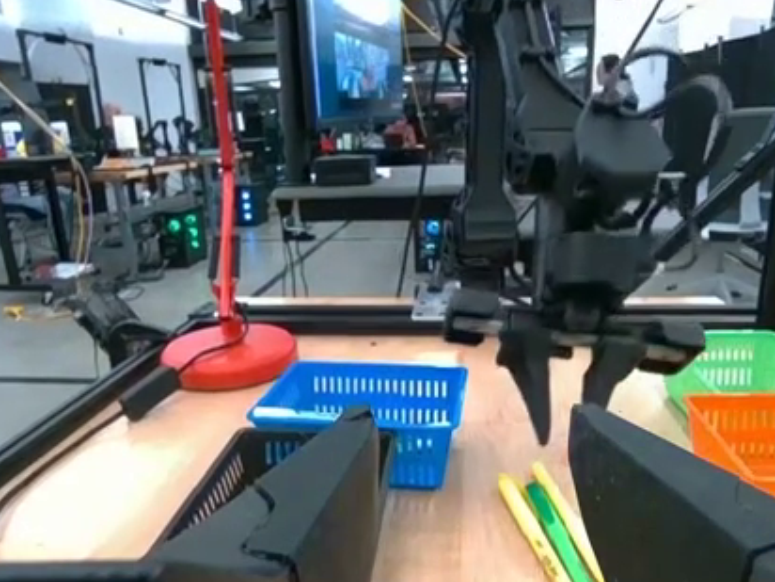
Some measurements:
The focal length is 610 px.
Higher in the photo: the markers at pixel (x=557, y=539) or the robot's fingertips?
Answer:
the robot's fingertips
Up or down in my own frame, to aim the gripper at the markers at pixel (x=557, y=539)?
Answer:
down
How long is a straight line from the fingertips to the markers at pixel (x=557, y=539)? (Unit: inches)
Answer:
11.7
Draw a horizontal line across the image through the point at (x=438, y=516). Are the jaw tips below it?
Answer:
no
